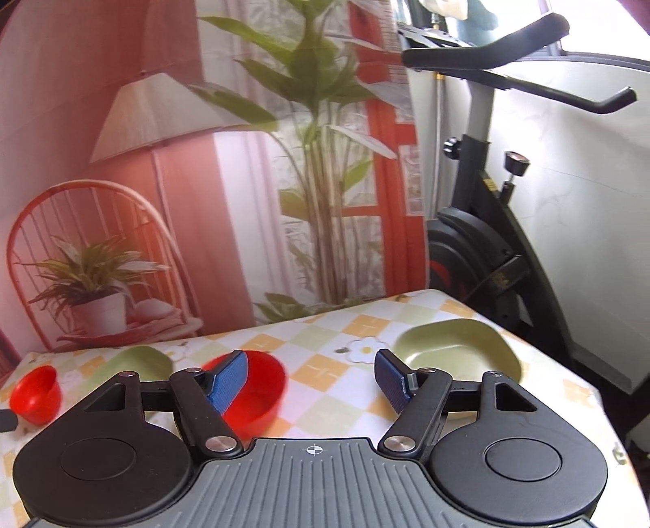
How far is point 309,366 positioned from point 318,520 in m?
0.361

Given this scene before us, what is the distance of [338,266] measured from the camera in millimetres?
623

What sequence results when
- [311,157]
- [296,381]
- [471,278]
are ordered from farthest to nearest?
[471,278] > [311,157] > [296,381]

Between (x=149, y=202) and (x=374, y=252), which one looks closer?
(x=149, y=202)

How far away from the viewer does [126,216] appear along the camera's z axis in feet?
1.544

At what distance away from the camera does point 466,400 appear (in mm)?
79

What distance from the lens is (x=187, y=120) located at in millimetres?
431

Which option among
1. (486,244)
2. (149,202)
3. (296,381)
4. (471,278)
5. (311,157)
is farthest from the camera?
(471,278)

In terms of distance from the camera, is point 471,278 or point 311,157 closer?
point 311,157

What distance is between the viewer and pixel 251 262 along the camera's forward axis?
0.583m

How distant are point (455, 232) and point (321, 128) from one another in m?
0.395

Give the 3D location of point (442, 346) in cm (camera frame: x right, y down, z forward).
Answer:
(17.7, 8.4, 37.4)

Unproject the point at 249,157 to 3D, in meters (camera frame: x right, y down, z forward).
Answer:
(-0.106, -0.220, 0.496)

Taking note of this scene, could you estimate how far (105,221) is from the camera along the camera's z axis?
45.9cm

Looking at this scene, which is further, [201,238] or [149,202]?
[201,238]

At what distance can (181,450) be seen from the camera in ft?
0.170

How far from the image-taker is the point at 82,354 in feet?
1.563

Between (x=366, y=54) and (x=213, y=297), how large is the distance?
0.575 metres

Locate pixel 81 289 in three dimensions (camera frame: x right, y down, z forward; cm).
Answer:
(-47.1, 1.2, 50.2)

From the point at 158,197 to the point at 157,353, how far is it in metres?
0.267

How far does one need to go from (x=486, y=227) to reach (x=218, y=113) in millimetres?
572

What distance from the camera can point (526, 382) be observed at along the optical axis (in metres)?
0.289

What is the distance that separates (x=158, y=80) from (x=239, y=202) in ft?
0.903
